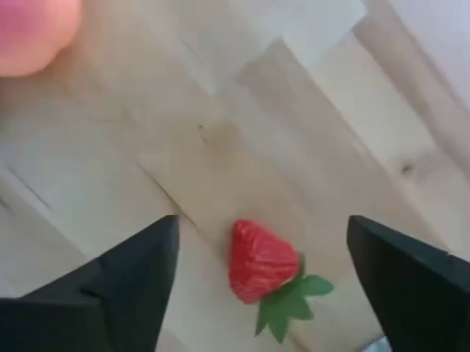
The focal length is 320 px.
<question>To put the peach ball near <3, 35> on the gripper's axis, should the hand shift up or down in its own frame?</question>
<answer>It's up in the gripper's frame.</answer>
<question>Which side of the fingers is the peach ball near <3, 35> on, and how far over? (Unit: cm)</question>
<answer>About 9cm to the left, I think.</answer>
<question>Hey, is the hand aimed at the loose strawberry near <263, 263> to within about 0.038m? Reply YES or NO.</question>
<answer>YES</answer>
